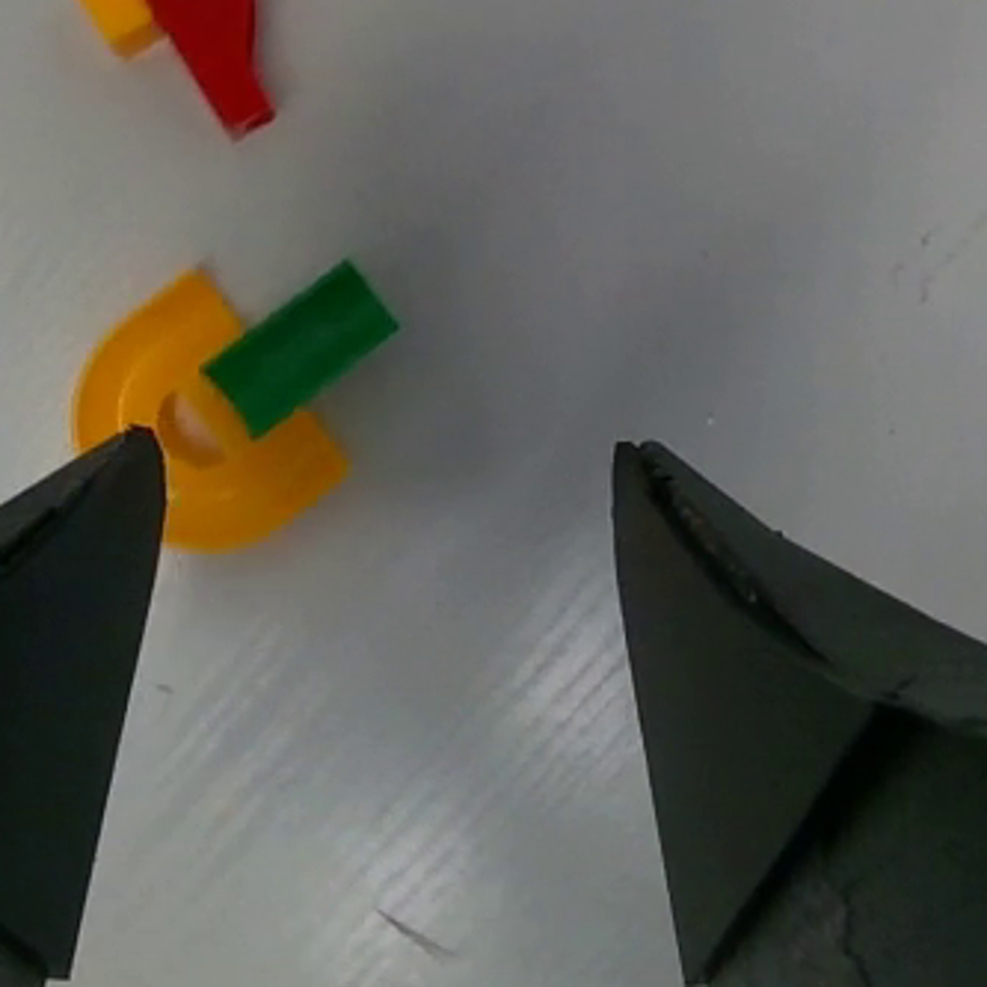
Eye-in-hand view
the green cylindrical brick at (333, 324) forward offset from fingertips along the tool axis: 5 cm
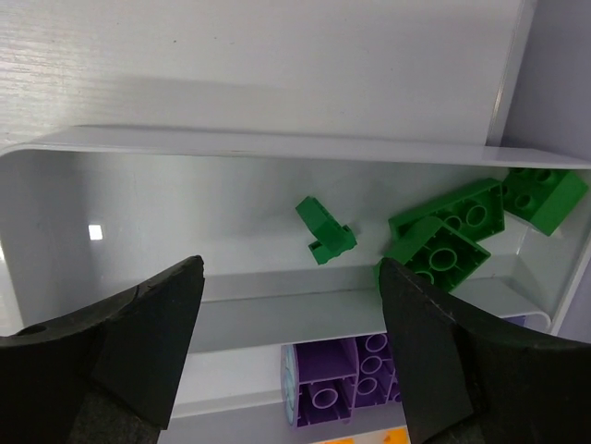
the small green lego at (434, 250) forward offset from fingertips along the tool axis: 2 cm
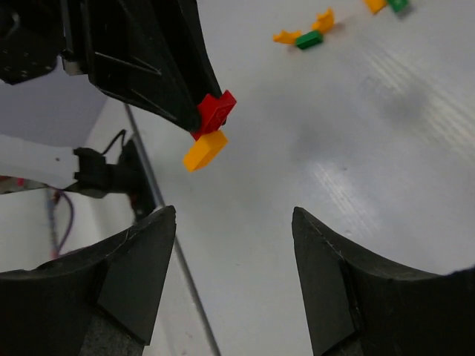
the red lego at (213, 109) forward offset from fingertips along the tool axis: 5 cm
